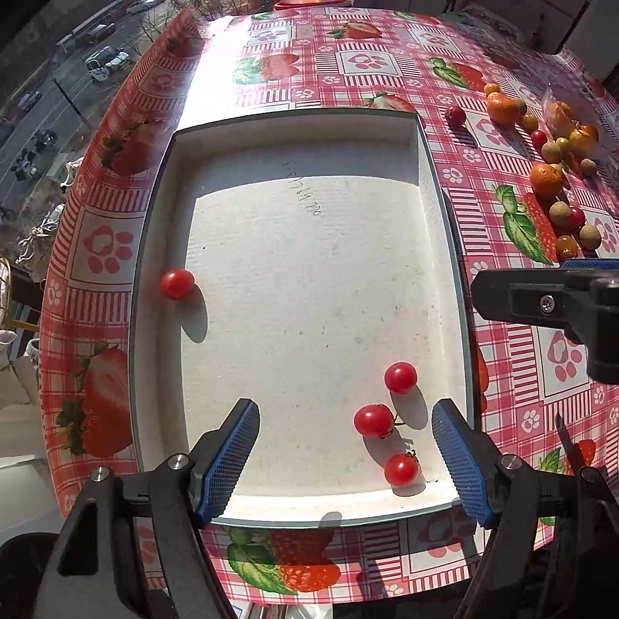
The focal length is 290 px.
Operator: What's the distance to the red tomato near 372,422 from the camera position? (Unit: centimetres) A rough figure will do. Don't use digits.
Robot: seventeen centimetres
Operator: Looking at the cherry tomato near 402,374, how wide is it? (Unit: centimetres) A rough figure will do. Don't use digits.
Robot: two centimetres
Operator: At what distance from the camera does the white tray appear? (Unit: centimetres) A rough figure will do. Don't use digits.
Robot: twenty centimetres
